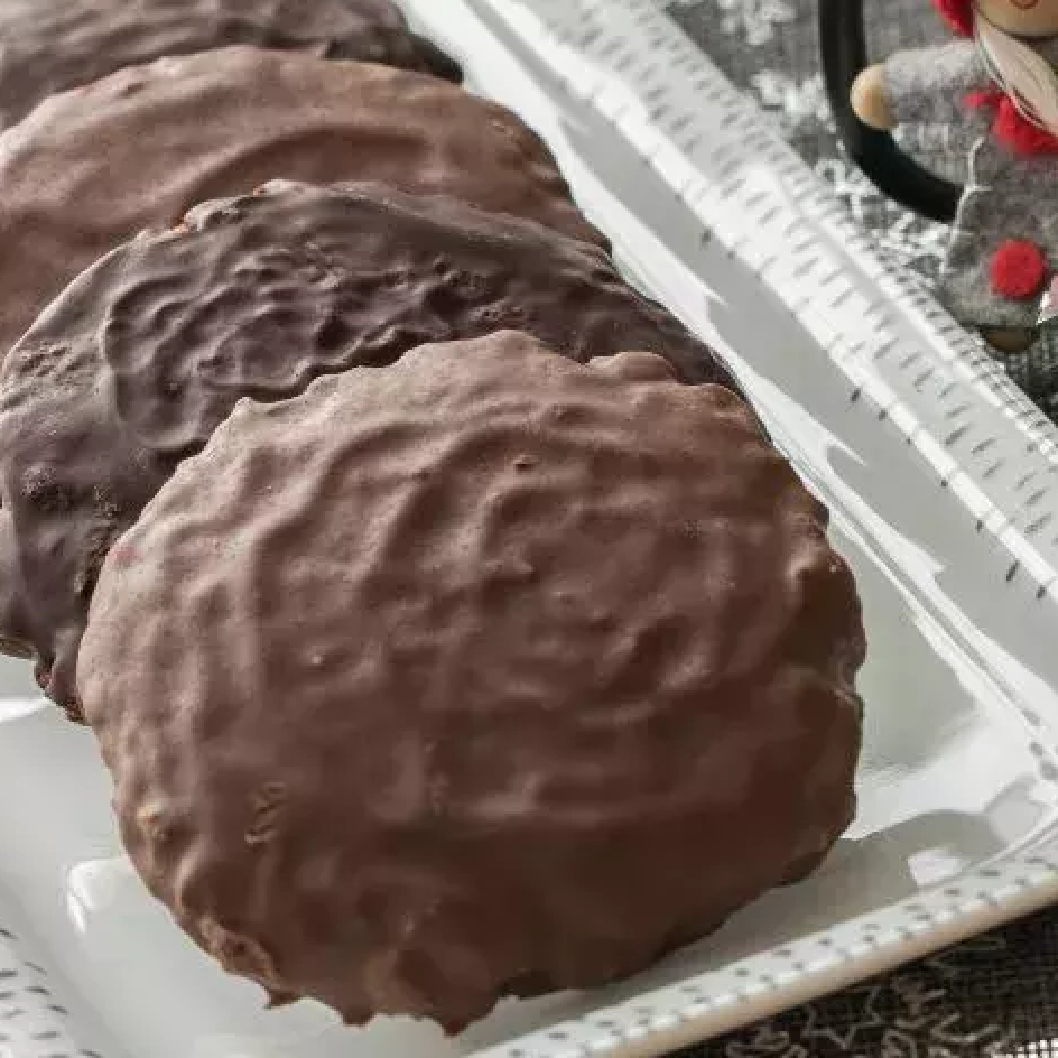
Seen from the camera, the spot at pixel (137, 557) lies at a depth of 438mm.
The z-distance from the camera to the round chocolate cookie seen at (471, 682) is 426mm.
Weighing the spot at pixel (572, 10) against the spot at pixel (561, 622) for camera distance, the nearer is the spot at pixel (561, 622).
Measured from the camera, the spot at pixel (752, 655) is 433mm away.
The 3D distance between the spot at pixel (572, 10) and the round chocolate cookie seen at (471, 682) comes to 167mm.
